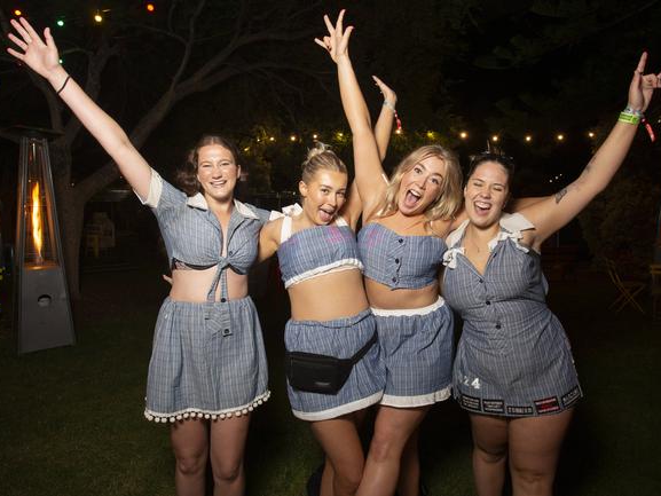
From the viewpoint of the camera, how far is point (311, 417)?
2834mm

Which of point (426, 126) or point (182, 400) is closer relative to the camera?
point (182, 400)

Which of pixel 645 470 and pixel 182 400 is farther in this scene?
pixel 645 470

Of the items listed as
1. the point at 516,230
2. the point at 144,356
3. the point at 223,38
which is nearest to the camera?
the point at 516,230

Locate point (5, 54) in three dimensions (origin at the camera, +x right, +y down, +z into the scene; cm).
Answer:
(-565, -336, 1023)

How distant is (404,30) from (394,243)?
9049mm

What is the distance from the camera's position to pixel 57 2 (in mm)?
9695

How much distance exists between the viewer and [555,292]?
1230 cm

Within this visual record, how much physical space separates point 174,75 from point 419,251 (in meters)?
10.5

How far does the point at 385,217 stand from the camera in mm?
3140

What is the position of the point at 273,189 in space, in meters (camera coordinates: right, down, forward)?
(-3.47, -3.55, 35.29)

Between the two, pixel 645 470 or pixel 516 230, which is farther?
pixel 645 470

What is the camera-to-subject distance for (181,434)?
3073 mm

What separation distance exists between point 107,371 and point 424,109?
26.3 feet

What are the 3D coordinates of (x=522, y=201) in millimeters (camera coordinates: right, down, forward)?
(1081, -264, 3228)

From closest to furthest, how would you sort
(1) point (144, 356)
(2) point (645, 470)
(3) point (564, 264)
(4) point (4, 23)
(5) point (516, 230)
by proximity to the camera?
(5) point (516, 230) → (2) point (645, 470) → (1) point (144, 356) → (4) point (4, 23) → (3) point (564, 264)

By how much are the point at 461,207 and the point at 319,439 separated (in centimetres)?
148

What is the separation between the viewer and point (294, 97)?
13018 millimetres

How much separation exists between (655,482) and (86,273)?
14860 millimetres

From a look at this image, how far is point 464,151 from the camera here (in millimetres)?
20551

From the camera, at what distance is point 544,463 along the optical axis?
282 centimetres

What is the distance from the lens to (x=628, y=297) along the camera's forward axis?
402 inches

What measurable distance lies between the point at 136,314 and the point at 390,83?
21.3 feet
